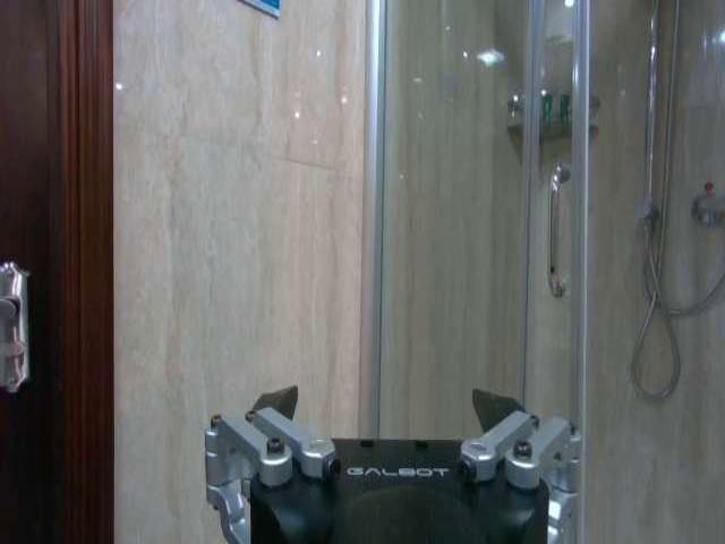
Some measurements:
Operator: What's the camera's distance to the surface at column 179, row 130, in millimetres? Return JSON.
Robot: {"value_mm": 634}
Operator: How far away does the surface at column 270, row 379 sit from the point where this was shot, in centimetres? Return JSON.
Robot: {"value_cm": 74.8}
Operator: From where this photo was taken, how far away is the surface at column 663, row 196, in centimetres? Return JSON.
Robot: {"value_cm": 117.2}
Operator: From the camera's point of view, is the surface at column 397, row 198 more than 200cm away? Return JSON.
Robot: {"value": false}
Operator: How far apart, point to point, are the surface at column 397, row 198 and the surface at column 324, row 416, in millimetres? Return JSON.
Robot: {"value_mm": 409}
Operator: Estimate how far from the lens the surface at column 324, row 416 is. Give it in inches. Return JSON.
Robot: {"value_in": 32.9}
